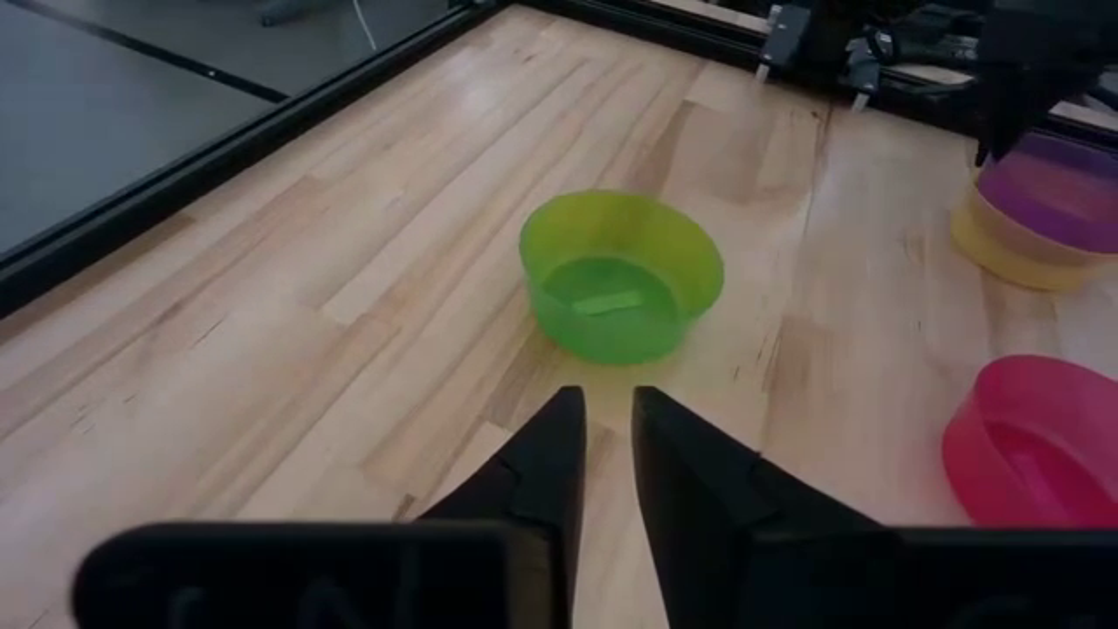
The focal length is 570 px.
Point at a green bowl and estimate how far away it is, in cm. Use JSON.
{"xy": [622, 261], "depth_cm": 38.3}
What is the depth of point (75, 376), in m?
0.273
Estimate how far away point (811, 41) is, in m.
0.601
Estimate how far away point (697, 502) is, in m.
0.070
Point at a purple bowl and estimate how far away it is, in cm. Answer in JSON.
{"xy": [1073, 219], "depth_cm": 42.9}
